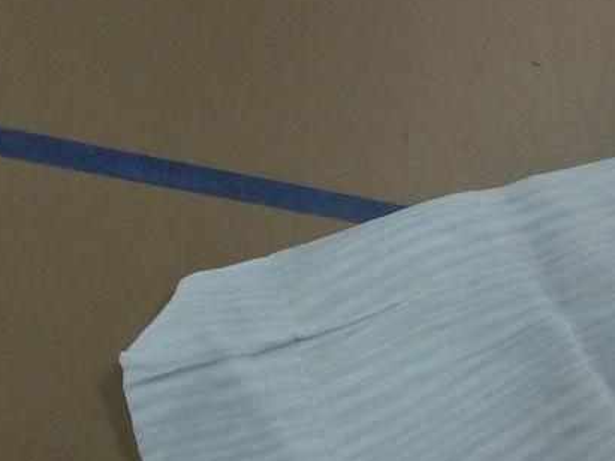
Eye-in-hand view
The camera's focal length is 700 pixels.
Estimate the distance between the camera and the spot at pixel 382,292.
=> Roughly 20.4cm.
What's farther from the viewpoint: the spot at pixel 208,30 or the spot at pixel 30,163?
=> The spot at pixel 208,30.
For the log: distance between the spot at pixel 208,30 and the spot at pixel 382,292?
=> Roughly 10.7cm.
